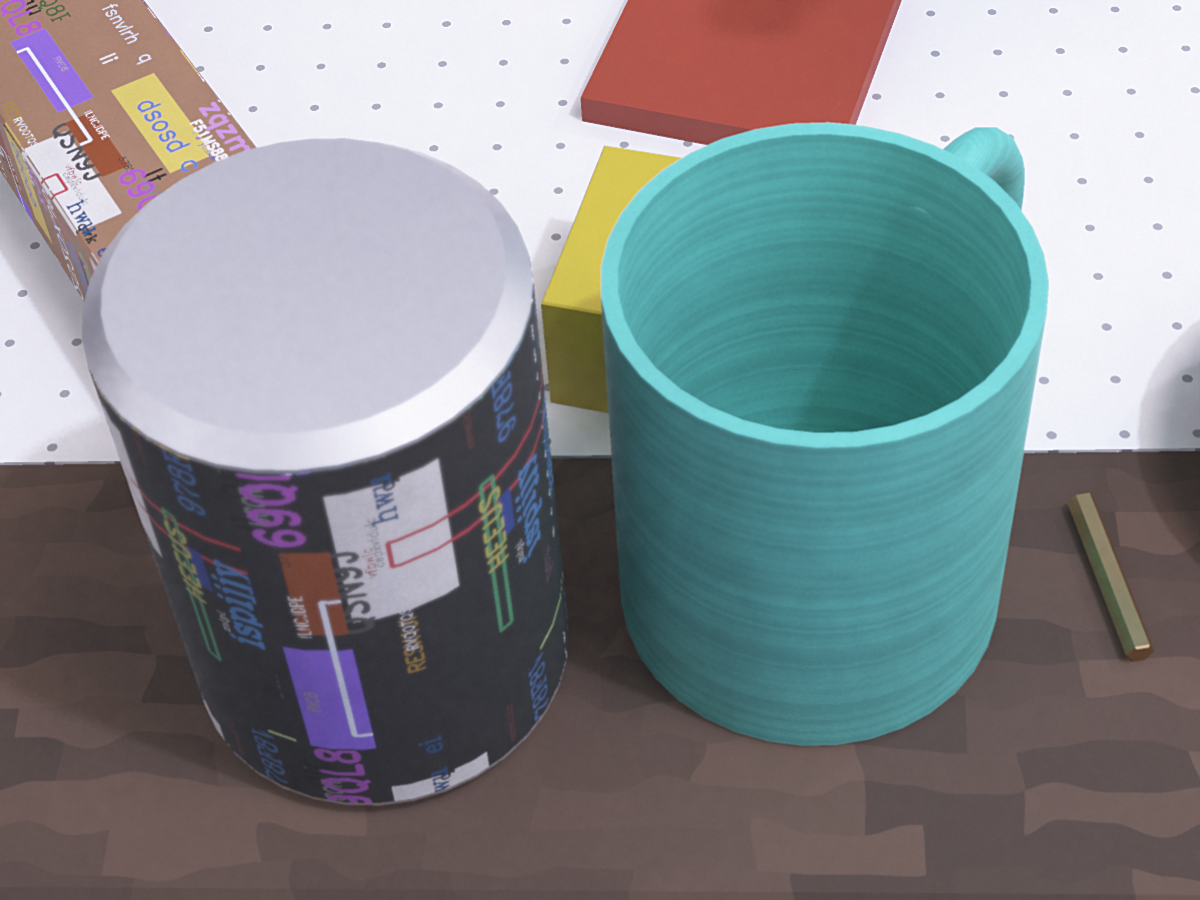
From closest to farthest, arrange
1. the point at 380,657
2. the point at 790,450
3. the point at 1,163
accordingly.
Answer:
the point at 790,450 < the point at 380,657 < the point at 1,163

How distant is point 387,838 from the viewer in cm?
41.3

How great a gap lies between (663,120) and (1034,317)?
0.180 meters

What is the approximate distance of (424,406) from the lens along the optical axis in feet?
1.106

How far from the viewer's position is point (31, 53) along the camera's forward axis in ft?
1.655

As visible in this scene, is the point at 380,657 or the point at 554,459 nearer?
the point at 380,657

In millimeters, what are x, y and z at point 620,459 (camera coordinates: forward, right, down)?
(393, 4, 2)

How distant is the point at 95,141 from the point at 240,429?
0.174m

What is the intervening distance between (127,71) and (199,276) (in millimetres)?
161

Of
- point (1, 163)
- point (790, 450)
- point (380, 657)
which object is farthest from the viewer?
point (1, 163)

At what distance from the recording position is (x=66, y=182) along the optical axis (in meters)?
0.477

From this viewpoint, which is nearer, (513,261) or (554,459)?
(513,261)

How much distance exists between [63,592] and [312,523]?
0.128m

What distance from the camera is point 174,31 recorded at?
1.849 ft

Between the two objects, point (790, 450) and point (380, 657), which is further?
point (380, 657)

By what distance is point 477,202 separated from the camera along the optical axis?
0.363 m

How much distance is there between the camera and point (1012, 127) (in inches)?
20.73

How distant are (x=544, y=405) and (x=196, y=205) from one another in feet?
0.224

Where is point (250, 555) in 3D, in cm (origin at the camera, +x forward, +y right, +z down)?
(35.3, -5.7, 1.7)

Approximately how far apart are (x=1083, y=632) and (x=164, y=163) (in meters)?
0.221

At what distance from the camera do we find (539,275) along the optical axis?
0.503m

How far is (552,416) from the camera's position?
18.72 inches

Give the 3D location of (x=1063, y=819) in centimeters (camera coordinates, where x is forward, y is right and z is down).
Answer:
(40.9, 8.7, 6.9)
